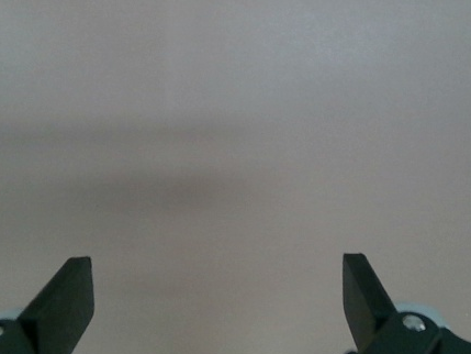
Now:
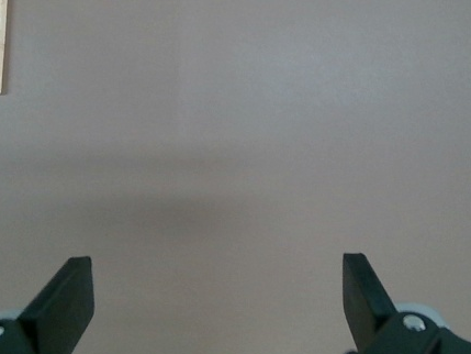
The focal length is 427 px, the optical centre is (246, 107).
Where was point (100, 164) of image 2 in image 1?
[86, 133]
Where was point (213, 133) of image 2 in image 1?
[203, 98]
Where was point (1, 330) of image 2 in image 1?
on the gripper
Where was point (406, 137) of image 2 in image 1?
[406, 98]
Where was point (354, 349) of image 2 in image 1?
on the gripper
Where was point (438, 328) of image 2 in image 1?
on the gripper
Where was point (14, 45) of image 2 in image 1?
out of view
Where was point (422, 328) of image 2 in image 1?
on the gripper
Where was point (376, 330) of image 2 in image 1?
on the gripper
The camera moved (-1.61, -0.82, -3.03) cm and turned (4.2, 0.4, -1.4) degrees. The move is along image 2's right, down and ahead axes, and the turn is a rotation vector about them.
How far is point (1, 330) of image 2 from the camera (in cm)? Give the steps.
Same point in image 1: it moves with the camera, so can't triangulate
Depth ≈ 10.5 cm
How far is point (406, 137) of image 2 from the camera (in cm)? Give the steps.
Same point in image 1: (406, 98)
Lens distortion: small
Without the rotation = (406, 98) rotated by (-4.2, -0.4, 1.4) degrees = (403, 133)
Shift in y = 133 − 137 = -4 px, too small to triangulate
Depth ≈ 61.2 cm
